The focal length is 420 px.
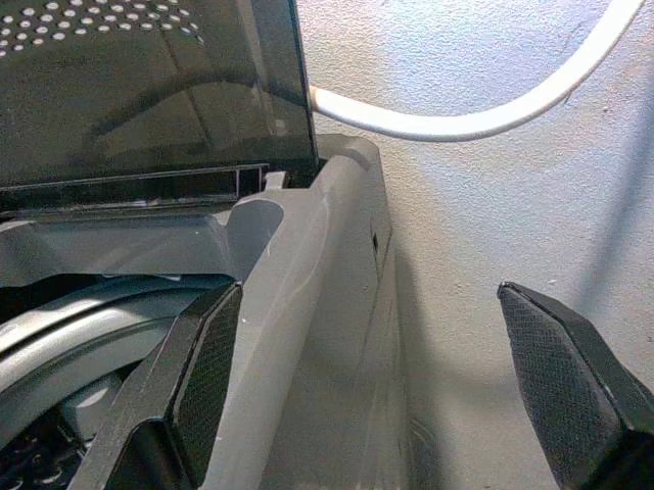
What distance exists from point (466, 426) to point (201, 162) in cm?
53.3

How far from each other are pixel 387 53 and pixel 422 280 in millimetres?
265

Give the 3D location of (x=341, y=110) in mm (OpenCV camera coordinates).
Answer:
(9, -91, 294)

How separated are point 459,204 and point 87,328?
44.5 centimetres

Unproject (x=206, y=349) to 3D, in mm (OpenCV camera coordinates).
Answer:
(-25, 23, 84)

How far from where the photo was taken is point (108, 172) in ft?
1.280

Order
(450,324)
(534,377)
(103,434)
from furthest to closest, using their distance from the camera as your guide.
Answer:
(450,324) > (534,377) > (103,434)

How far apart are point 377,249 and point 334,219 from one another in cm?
13.6

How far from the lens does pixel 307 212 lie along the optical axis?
251 millimetres

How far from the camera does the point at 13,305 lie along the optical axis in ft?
1.553

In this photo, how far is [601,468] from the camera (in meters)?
0.069

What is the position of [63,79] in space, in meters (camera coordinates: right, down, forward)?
(-0.226, -0.136, 0.350)

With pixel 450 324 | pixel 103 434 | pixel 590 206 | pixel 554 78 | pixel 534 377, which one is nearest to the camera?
pixel 103 434

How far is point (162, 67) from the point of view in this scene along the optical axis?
0.314 meters

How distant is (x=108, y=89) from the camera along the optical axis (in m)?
0.341

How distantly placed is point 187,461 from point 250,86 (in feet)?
0.894

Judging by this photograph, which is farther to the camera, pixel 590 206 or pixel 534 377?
pixel 590 206

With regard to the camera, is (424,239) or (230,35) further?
(424,239)

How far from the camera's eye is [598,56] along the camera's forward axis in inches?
10.38

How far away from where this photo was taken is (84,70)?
33.9 centimetres

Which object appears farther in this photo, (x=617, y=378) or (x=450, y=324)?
(x=450, y=324)

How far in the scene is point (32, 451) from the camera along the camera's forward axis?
47.6 cm

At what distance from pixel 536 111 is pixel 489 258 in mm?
227
